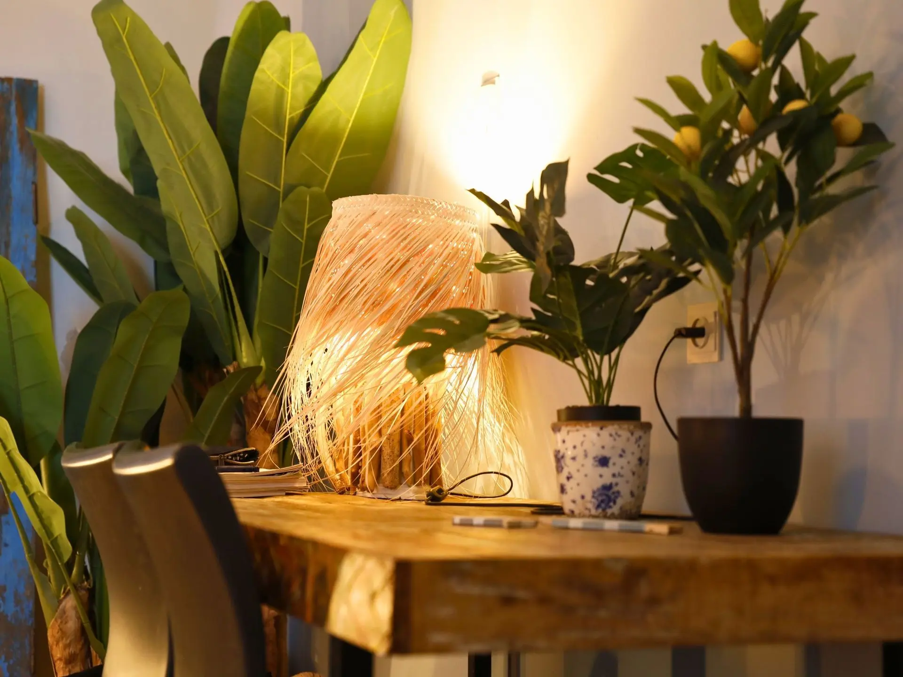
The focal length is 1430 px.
Compute the depth of the blue and white speckled ceramic pot seen at x=602, y=467 in camera coordinates. (Unit: cm) Just the number.
171
Estimate the camera's range to the table lamp seen at x=368, y=368. (Unit: cm) Just the number.
208
Pick the farther one: the spot at x=856, y=301 or the spot at x=233, y=213.
spot at x=233, y=213
From the camera, how far is the spot at x=712, y=166, in cm? Just the number.
158
How far off is the black plant pot seen at x=740, y=472 from whoever took this picture, in cm? Just the number.
155
From the viewpoint of this shot, is the spot at x=227, y=573 under 73 cm away?
No.
